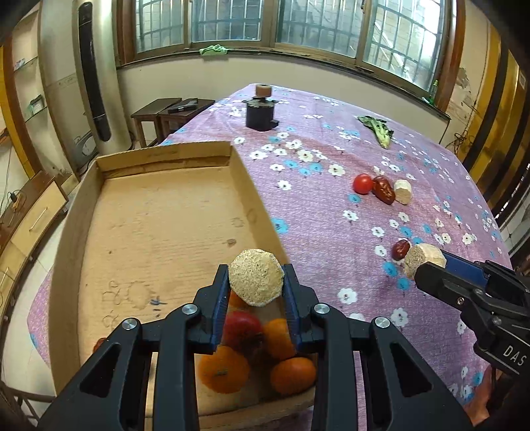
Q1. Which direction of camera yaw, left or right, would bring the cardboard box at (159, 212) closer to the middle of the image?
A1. left

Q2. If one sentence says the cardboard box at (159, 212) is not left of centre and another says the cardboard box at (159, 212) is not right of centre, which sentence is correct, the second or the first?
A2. the second

